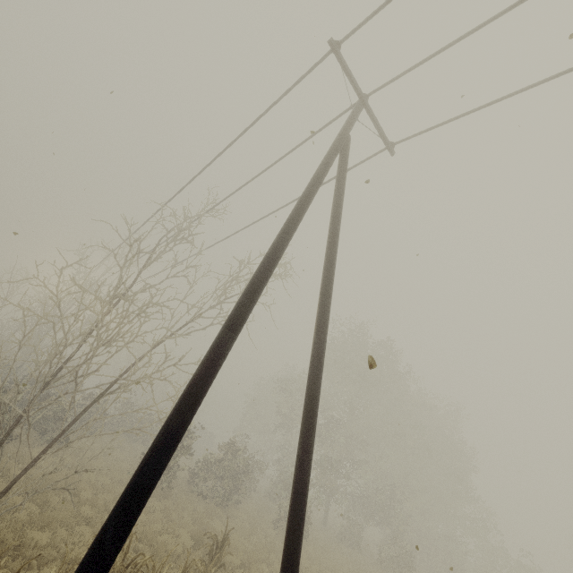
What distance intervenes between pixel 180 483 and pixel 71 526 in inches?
434

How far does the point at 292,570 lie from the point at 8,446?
51.4 feet

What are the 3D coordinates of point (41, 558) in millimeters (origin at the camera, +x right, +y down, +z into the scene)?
(-6116, 6787, 7156)

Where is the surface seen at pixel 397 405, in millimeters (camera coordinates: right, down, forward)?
(10662, 11438, 27625)

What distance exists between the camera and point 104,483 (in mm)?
13102

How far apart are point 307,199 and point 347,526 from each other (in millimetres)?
25862

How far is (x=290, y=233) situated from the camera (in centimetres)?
468

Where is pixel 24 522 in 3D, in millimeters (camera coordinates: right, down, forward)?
(-7241, 6523, 7922)

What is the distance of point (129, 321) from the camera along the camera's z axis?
8.71 m

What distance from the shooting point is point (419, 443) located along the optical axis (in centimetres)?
2580

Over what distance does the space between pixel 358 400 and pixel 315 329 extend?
26.9m

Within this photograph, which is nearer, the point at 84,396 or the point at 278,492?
the point at 84,396

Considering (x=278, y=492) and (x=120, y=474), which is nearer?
(x=120, y=474)

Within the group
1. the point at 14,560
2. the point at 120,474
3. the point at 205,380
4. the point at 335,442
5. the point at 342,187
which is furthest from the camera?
the point at 335,442

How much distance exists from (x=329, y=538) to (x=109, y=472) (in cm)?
1576

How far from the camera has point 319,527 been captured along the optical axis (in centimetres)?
2308

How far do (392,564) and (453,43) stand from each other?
1038 inches

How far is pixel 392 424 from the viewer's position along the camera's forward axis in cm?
2628

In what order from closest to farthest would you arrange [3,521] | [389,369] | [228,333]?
1. [228,333]
2. [3,521]
3. [389,369]

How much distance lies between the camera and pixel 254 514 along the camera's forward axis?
61.8 feet

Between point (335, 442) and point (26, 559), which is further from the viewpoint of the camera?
point (335, 442)

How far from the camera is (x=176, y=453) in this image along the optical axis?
15664 millimetres

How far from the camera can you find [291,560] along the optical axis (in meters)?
3.94
